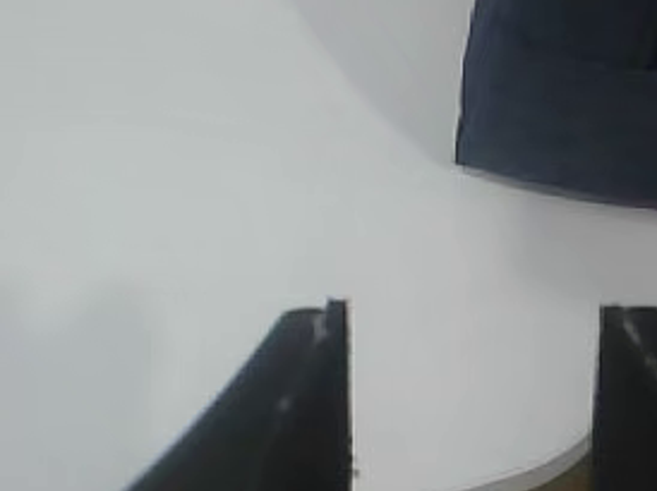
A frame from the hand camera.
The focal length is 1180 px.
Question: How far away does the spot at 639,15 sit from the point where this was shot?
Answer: The depth is 0.275 m.

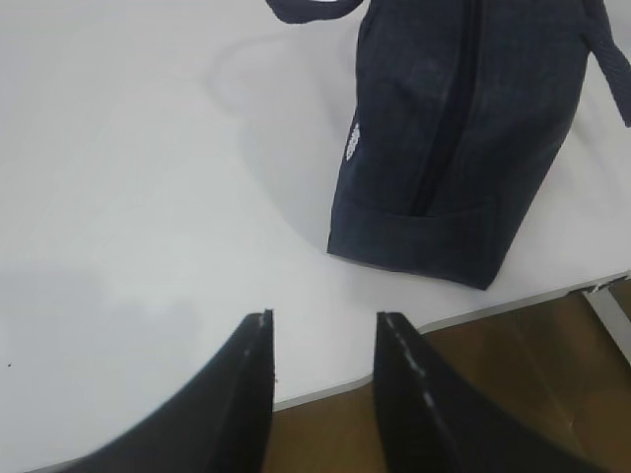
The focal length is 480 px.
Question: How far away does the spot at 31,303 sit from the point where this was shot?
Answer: The depth is 0.369 m.

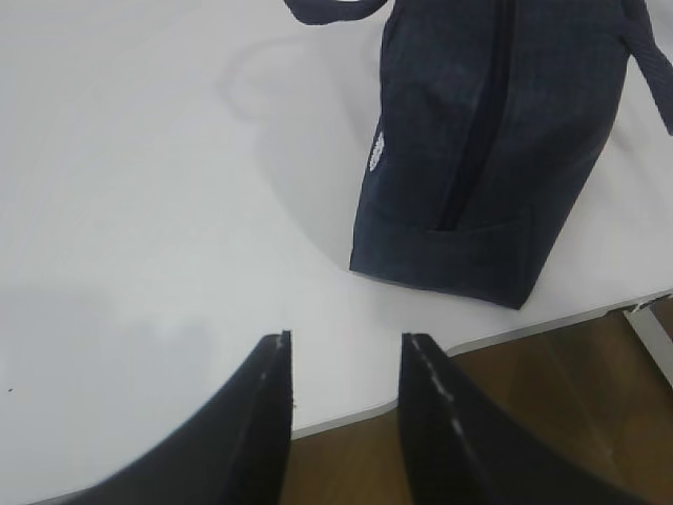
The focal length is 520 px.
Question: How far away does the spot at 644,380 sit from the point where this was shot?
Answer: The depth is 1.059 m.

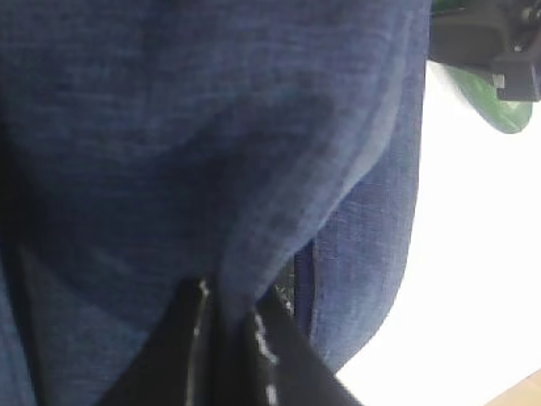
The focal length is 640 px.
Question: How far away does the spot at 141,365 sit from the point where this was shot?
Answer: The depth is 0.087 m.

